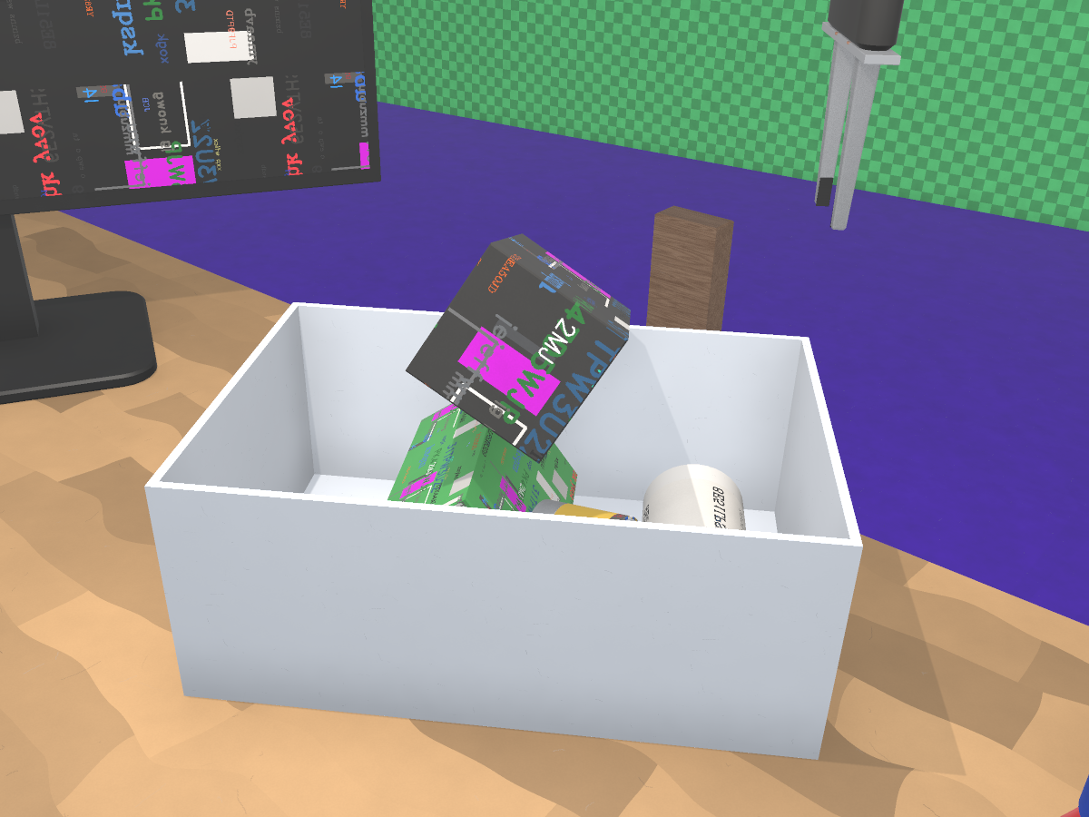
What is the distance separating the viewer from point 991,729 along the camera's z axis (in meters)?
0.500

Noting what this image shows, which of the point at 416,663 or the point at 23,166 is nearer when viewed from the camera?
the point at 416,663

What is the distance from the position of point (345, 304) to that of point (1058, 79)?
7.779 feet

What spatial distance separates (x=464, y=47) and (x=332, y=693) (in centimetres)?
434.5

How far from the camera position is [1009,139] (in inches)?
138.27

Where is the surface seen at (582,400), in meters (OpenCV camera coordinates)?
(0.017, -0.003, 0.469)

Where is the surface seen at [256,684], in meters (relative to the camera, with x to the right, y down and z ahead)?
(-0.136, 0.130, 0.498)

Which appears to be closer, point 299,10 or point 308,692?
point 308,692

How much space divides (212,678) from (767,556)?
0.266 meters

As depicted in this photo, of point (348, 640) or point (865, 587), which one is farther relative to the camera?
point (865, 587)

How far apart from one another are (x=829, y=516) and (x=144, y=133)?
577 millimetres

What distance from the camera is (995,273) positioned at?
123.60 inches

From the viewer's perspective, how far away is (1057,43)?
3326 mm

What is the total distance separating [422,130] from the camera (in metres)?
4.429

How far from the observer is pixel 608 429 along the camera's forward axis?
63.6 cm

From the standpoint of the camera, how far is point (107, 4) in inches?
28.71

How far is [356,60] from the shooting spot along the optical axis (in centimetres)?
80.9

